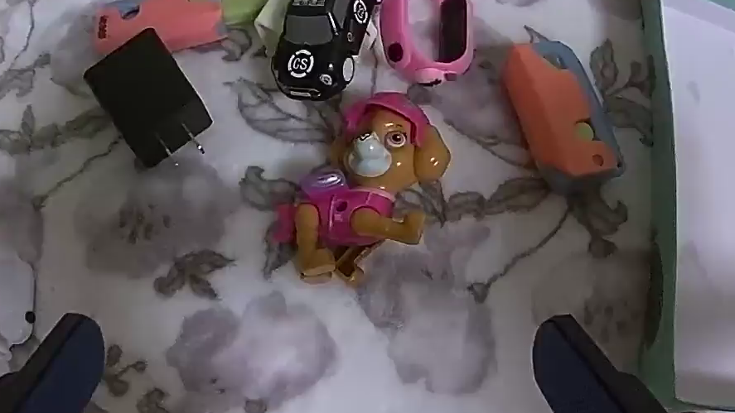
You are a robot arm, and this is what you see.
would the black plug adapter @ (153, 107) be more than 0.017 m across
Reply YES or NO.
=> YES
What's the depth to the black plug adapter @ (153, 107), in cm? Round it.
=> 21 cm
